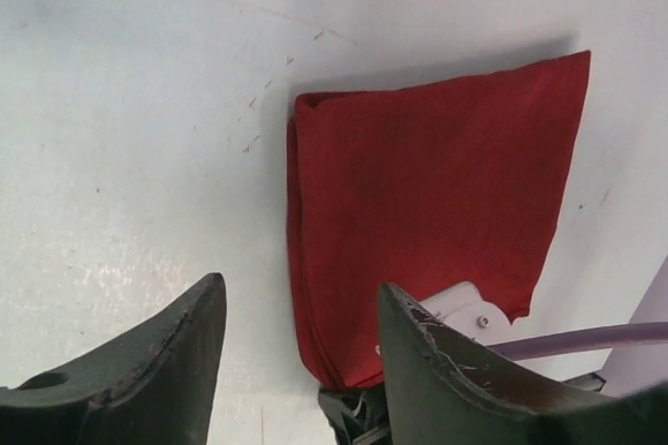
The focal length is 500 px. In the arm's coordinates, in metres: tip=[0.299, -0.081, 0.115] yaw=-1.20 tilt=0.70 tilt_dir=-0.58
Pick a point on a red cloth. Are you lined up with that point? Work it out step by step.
Red cloth: pixel (426, 172)
Where the gripper would land if lowered vertically: (170, 180)
Gap right in the picture: about 0.166 m
Gap up in the picture: about -0.033 m
Picture right, in the arm's axes = (cos(yaw), sin(yaw)) = (cos(-1.20), sin(-1.20)) = (0.362, -0.932)
Picture up, in the arm's axes = (-sin(yaw), cos(yaw)) = (0.932, 0.362)
Move = gap right * picture right + gap up * picture up = 0.166 * (0.362, -0.932) + (-0.033) * (0.932, 0.362) = (0.029, -0.167) m
New position = tip + move = (0.299, -0.081) + (0.029, -0.167) = (0.328, -0.248) m
Length of the move = sqrt(0.029^2 + (-0.167)^2) = 0.169 m
Lined up (within 0.02 m)? 0.169 >= 0.02, so no
